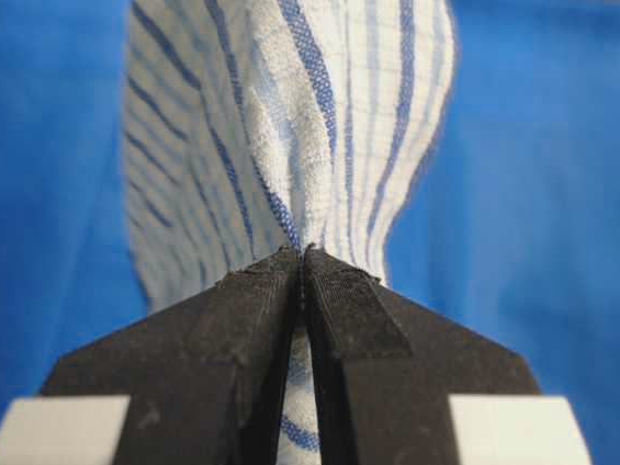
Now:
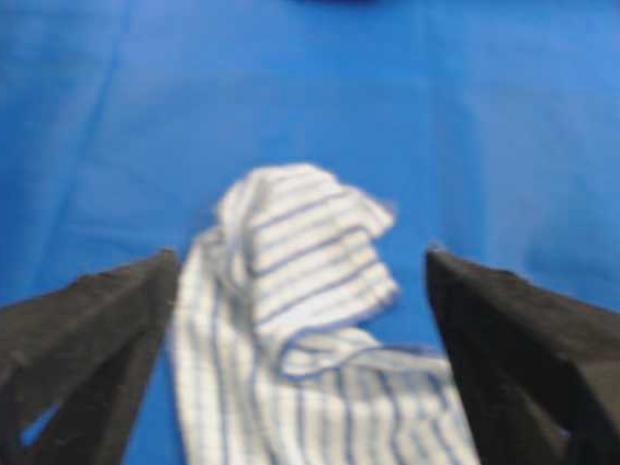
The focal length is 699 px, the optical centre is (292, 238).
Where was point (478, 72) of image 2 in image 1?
[473, 118]
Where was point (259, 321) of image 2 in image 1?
hidden
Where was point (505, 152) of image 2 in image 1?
[490, 205]
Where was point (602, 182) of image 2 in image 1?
[576, 239]
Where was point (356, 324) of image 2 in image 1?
hidden
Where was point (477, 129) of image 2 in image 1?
[467, 179]
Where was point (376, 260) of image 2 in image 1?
hidden
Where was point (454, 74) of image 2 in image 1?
[450, 118]
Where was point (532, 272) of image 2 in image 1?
[503, 327]
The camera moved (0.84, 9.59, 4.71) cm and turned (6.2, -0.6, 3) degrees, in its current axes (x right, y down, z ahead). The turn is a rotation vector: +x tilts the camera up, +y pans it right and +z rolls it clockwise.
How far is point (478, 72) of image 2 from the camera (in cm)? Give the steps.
Match in image 1: (473, 118)
Lens distortion: small
Corrected for the turn = (473, 118) rotated by (-6.2, 0.6, -3) degrees = (474, 185)
Disparity in y = 185 - 72 = 113 px
Pixels from centre = 185 - 238 = -53 px
Depth = (focal length · move down - pixels from centre · move ahead) / disparity = (699 · 9.59 - (-53) · 4.71) / 113 = (6703.41 - (-249.63)) / 113 = 6953.04 / 113 = 61.5 cm
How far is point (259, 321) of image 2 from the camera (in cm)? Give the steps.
Match in image 1: hidden, so can't triangulate
Depth ≈ 44.1 cm
